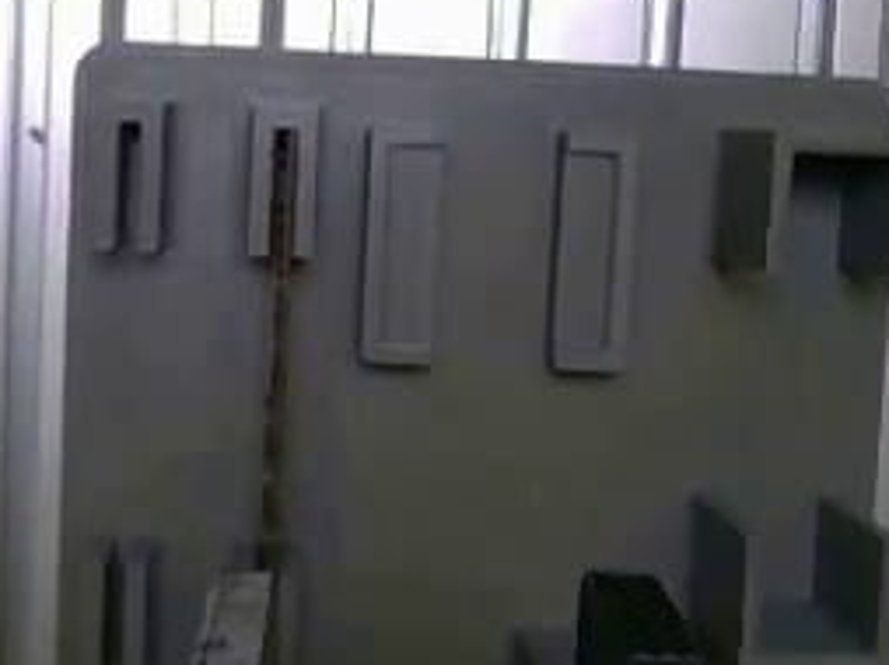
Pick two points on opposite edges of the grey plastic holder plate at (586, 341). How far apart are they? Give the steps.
Real size ≈ 20.3 cm
Opposite edges: (64, 462), (865, 499)
Apparent size = √((865 − 64)² + (499 − 462)²) = 802 px
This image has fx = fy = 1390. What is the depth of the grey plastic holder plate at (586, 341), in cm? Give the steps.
Distance from the camera = focal length × real size / apparent size = 1390 × 20.3 / 802 = 35.2 cm
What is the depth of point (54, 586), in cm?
35.3
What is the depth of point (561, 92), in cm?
34.0
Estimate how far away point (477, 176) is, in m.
0.340
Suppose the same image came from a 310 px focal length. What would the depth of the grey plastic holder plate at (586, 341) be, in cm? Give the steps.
Distance from the camera = focal length × real size / apparent size = 310 × 20.3 / 802 = 7.8 cm
